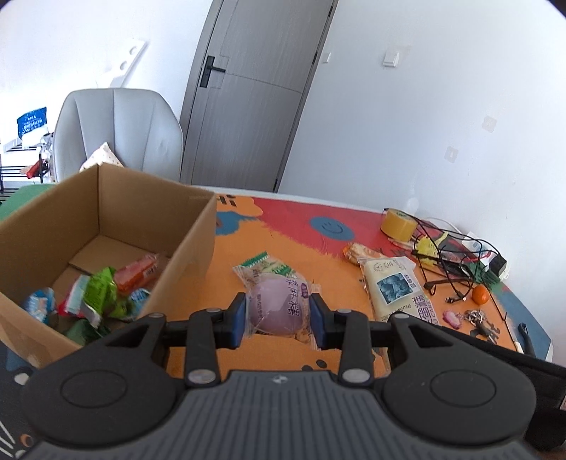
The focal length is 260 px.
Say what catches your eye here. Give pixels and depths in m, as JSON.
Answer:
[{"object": "yellow tape roll", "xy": [398, 223], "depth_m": 0.554}, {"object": "open cardboard box", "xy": [106, 198], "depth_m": 0.260}, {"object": "grey armchair", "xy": [116, 131], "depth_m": 0.708}, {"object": "round purple pastry", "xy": [277, 304], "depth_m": 0.140}, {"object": "grey door", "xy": [254, 88], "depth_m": 1.667}]

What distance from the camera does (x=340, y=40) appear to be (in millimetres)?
1398

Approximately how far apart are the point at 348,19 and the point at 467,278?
5.826ft

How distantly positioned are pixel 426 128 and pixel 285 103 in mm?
1210

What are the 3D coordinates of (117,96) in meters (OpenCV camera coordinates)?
(-0.546, -0.476, 0.677)

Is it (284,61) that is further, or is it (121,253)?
(284,61)

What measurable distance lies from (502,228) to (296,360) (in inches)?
31.29

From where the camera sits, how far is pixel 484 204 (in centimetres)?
67.3

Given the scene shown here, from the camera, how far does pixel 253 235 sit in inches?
16.26

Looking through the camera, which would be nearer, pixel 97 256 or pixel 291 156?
pixel 97 256

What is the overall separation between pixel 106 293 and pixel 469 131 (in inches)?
41.64

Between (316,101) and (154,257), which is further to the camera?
(316,101)

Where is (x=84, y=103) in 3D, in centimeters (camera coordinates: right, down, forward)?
(-59.9, -41.0, 56.5)

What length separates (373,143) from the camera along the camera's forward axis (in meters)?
1.188

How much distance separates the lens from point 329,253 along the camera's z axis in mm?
428

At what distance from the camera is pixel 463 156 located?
741 millimetres

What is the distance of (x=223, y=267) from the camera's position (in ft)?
1.070

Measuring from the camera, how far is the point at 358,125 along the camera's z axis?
128.9cm
